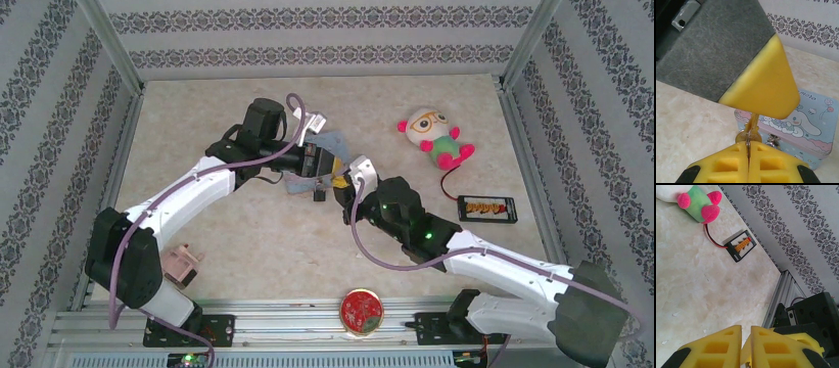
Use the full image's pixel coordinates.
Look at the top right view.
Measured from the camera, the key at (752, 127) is 9.6 cm away.
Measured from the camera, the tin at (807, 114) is 27.5 cm away.
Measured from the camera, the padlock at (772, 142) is 27.0 cm away.
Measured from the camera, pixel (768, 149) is 7.9 cm away.
